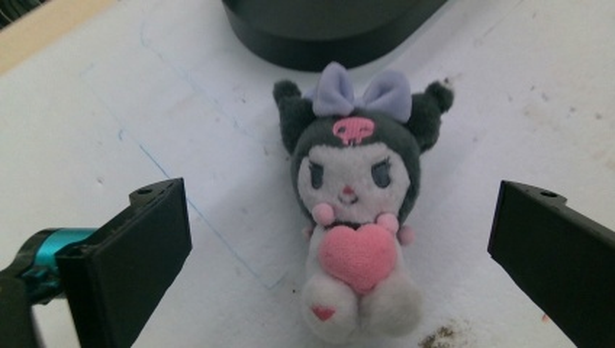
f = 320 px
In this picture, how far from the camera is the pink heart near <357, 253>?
About 11.5 cm
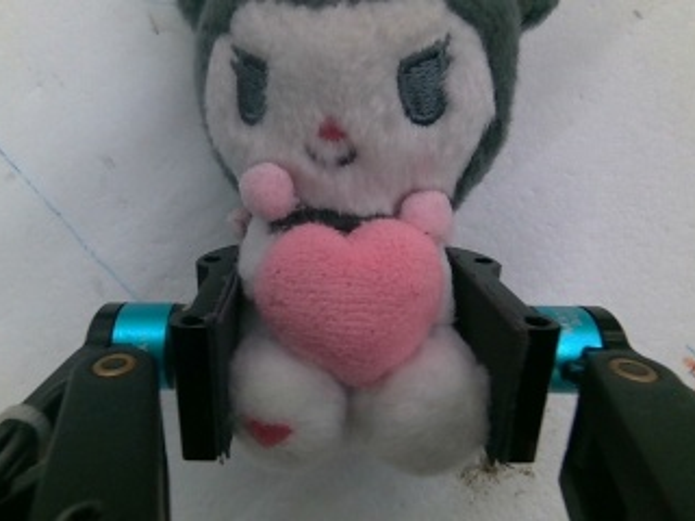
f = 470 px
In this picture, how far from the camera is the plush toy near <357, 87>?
About 7.0 cm
